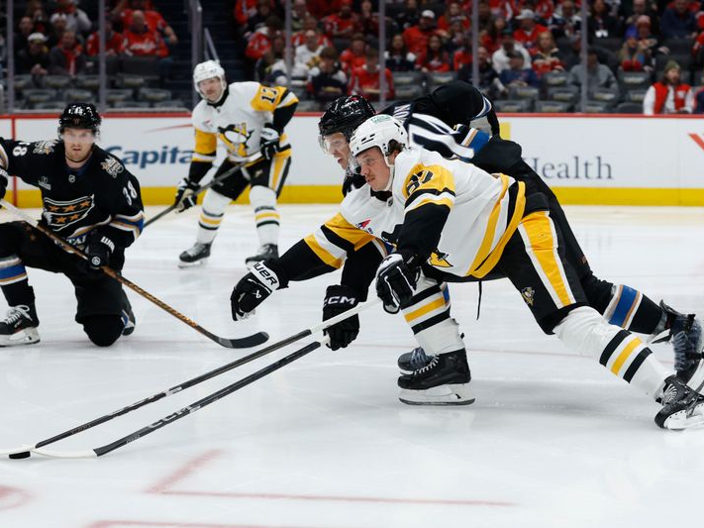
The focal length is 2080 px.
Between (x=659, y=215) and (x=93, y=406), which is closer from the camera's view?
(x=93, y=406)

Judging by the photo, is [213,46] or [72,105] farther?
[213,46]

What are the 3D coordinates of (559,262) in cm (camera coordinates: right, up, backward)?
(55, 1, -550)

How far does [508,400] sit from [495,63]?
36.6ft

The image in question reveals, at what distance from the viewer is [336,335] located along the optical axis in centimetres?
580

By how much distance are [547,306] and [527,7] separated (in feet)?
40.7

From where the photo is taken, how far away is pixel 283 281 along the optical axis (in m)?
6.04

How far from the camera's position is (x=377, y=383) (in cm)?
655

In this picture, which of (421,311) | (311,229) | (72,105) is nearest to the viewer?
(421,311)

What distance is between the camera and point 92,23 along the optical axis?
16.9m

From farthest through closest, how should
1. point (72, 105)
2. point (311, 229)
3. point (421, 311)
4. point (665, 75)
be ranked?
point (665, 75)
point (311, 229)
point (72, 105)
point (421, 311)

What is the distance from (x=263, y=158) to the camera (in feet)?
37.6

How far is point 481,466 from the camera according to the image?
4913mm

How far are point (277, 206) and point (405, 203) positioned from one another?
447 inches

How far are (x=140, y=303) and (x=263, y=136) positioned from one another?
2.21 metres

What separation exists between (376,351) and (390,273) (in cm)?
247

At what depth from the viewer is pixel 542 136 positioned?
16541mm

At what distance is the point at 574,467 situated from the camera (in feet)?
16.0

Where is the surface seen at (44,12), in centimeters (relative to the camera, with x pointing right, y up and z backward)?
(-251, 205, -1697)

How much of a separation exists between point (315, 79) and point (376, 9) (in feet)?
2.69

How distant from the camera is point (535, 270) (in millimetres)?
5496

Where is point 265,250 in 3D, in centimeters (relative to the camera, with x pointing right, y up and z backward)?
(-47, 8, -1127)
